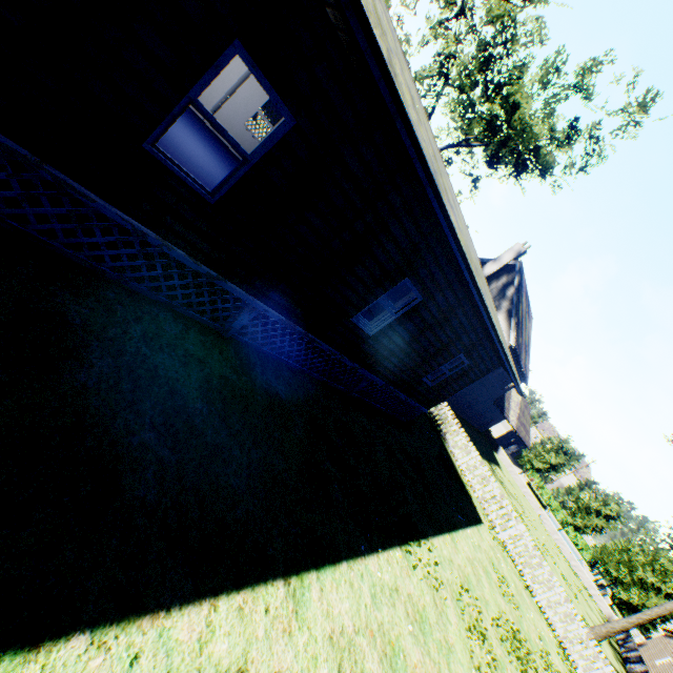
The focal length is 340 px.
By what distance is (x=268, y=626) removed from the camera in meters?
3.88

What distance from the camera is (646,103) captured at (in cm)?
2012

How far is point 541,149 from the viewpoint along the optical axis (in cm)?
2534

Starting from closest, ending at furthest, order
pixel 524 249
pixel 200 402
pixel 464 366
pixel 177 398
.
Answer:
pixel 177 398 < pixel 200 402 < pixel 464 366 < pixel 524 249

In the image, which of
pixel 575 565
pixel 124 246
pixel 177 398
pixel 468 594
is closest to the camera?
pixel 177 398

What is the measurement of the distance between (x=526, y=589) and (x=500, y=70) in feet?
96.3

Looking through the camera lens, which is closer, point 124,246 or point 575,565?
point 124,246

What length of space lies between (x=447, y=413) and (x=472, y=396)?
13.2 m

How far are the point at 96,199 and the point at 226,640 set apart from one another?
5.19 m

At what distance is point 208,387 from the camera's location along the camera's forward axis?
5.49 m

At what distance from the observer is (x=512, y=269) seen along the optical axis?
26.8 metres

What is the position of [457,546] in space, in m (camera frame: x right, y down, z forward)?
(3.83, 6.62, 10.62)

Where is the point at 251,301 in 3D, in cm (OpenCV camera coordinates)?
(-157, -65, 622)

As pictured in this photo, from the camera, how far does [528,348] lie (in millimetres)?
32250

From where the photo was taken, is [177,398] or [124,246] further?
[124,246]

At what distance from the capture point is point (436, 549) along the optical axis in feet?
30.0

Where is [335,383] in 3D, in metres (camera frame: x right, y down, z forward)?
(-0.02, 1.39, 9.98)

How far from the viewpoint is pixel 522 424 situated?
5309cm

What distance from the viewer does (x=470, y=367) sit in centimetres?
1240

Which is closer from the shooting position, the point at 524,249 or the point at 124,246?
the point at 124,246

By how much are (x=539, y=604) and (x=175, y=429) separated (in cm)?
1754

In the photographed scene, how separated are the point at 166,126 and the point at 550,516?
72159mm

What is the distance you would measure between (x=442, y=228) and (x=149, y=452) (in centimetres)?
495
